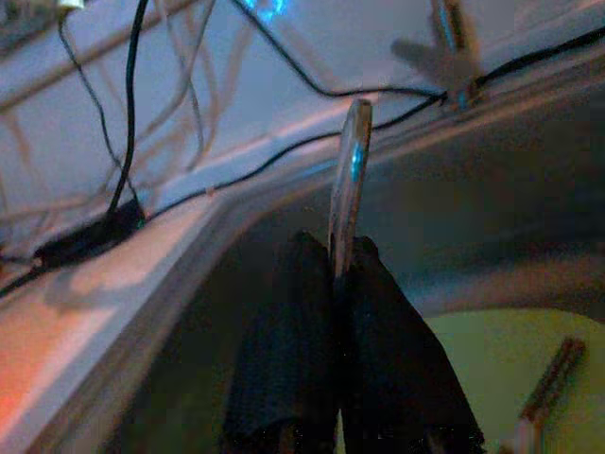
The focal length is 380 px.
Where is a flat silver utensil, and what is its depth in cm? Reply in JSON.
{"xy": [350, 161], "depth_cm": 7.4}
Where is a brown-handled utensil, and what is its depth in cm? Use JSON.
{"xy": [550, 381], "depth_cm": 23.9}
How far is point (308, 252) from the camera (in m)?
0.080
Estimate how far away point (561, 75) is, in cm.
30.4
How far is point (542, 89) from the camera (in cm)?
30.2
